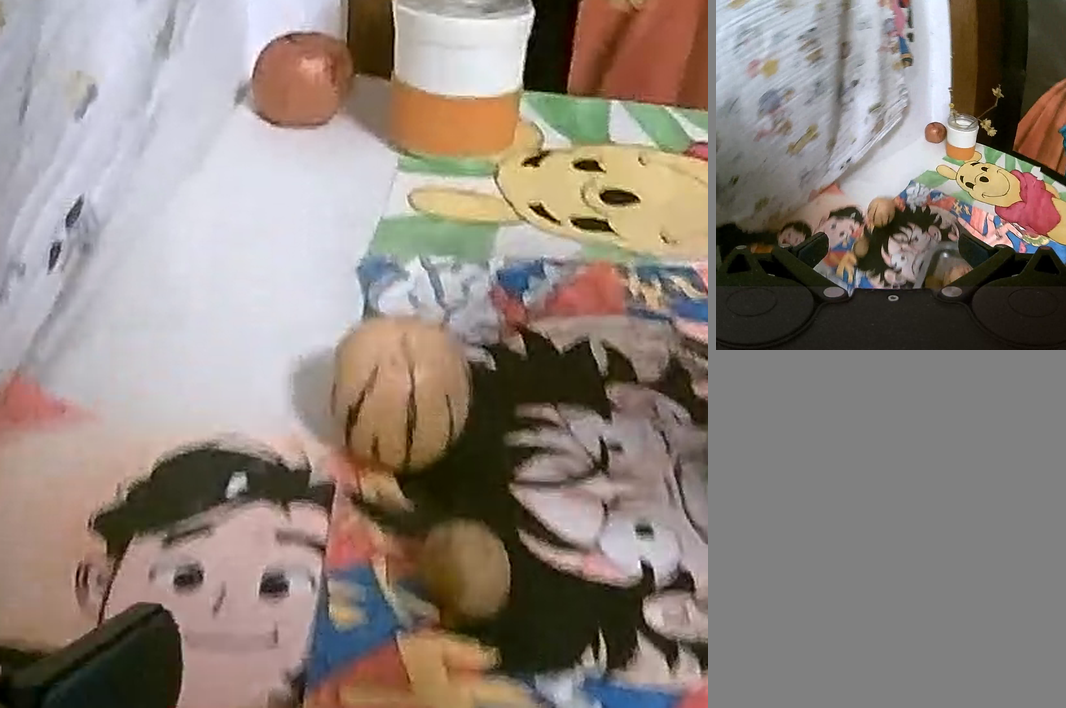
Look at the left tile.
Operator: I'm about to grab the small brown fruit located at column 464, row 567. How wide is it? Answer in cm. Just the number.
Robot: 2.8
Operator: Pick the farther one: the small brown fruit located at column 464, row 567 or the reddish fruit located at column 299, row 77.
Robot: reddish fruit
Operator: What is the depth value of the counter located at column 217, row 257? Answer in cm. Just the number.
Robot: 45.3
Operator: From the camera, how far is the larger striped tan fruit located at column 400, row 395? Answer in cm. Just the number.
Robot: 32.3
